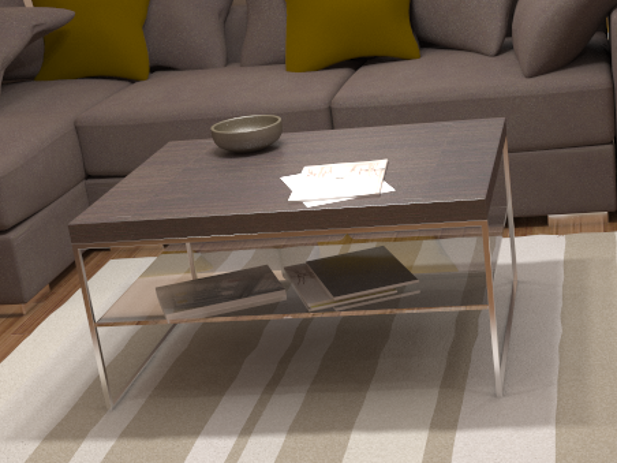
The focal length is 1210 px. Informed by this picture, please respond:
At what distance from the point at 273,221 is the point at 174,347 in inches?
32.8

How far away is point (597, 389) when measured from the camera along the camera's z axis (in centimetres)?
313

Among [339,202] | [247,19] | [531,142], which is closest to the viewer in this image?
[339,202]

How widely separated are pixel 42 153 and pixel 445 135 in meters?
1.56

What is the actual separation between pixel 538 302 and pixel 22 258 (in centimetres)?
177

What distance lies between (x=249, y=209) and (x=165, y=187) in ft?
1.34

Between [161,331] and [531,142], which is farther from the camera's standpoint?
[531,142]

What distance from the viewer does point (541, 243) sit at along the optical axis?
428 cm

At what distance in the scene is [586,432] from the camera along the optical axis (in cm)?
292

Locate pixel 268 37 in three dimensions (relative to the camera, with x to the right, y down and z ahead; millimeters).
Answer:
(-167, -817, 5175)

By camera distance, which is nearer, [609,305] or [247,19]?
[609,305]

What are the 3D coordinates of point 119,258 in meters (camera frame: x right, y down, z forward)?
(-0.73, 0.11, 4.76)

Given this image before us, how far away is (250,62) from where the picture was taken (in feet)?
17.1

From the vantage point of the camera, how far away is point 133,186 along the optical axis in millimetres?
3552

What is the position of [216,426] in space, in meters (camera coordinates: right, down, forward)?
(-0.24, 0.52, 3.24)

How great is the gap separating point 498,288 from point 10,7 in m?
2.44

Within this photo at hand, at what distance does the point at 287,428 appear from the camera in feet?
10.4

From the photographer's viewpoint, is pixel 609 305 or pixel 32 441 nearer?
pixel 32 441

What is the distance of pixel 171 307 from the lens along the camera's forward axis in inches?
132

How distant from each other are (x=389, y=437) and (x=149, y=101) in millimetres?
2134

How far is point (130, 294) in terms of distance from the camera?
11.6 feet

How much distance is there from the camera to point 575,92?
4240 millimetres

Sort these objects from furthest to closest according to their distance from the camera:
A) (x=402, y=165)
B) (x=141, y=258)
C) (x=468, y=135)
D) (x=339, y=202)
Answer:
1. (x=141, y=258)
2. (x=468, y=135)
3. (x=402, y=165)
4. (x=339, y=202)
